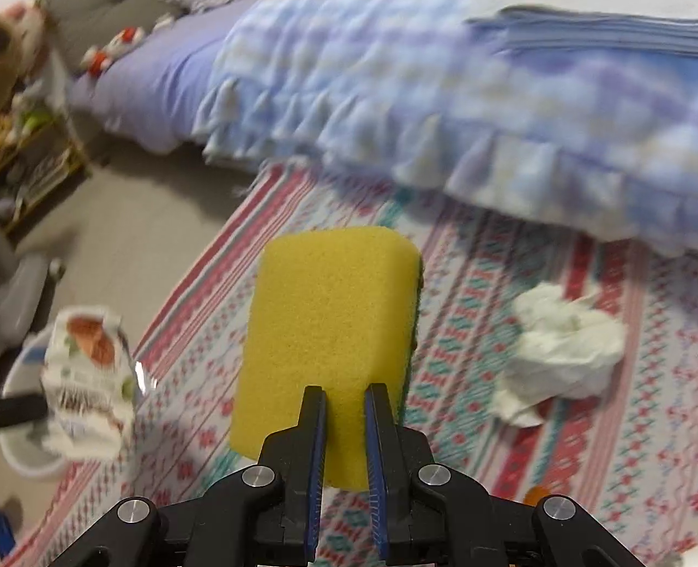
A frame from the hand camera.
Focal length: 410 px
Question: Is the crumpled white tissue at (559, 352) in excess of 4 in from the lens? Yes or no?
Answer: yes

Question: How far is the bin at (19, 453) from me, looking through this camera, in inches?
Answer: 11.2

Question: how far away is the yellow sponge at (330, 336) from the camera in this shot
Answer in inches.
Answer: 4.6

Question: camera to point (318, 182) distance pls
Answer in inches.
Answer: 15.9

